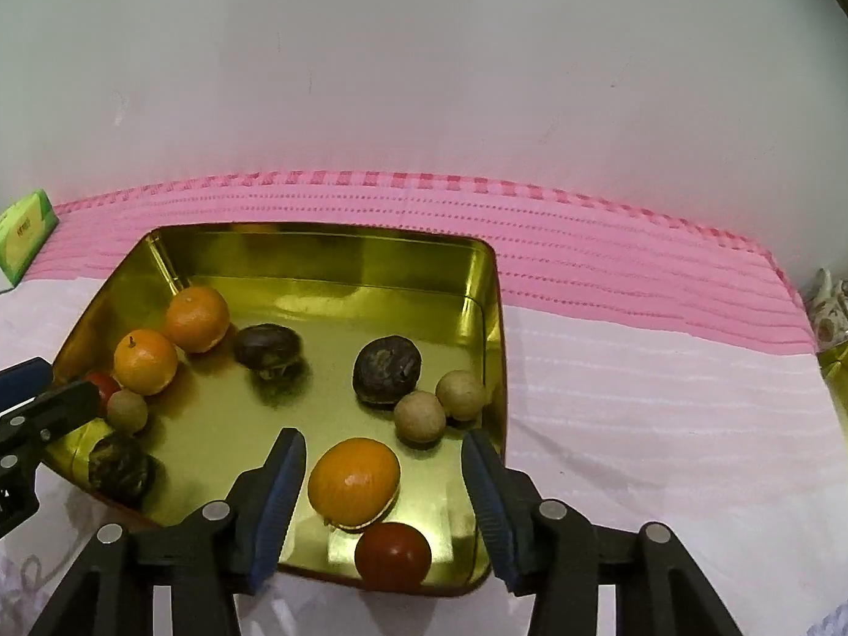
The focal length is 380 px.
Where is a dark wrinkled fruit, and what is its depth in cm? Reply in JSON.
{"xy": [390, 363], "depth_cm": 18.2}
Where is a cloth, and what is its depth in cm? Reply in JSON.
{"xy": [668, 393], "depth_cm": 18.9}
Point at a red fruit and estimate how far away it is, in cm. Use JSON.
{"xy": [104, 382], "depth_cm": 17.9}
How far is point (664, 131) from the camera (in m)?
0.239
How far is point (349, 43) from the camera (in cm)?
24.5
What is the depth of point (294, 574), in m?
0.104
